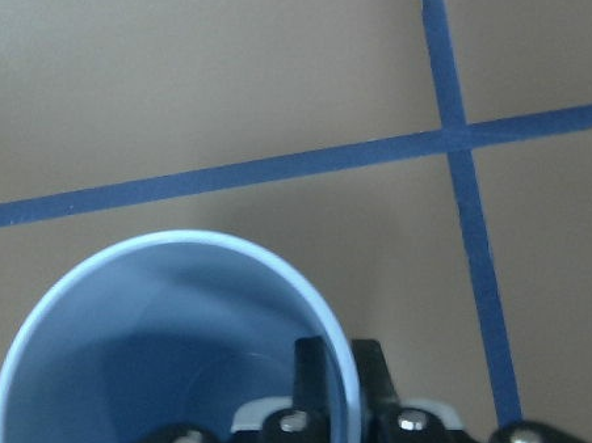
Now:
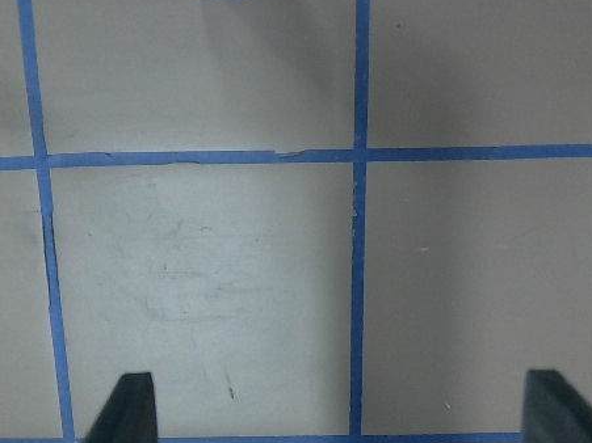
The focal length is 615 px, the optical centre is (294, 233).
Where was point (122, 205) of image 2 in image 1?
out of view
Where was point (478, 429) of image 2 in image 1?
out of view
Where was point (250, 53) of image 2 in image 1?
out of view
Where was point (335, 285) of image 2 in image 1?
out of view
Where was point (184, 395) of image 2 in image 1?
out of view
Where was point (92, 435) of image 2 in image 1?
on the gripper
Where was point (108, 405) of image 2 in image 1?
on the gripper
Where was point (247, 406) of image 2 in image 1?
out of view
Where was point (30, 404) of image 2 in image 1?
out of view
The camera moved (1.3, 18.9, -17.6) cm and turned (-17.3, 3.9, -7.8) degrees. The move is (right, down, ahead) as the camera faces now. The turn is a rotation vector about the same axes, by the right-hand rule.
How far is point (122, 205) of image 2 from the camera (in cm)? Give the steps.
Match in image 1: out of view, so can't triangulate
Depth ≈ 47.2 cm
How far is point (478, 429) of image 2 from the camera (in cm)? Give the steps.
Match in image 1: out of view, so can't triangulate
Depth ≈ 51.2 cm
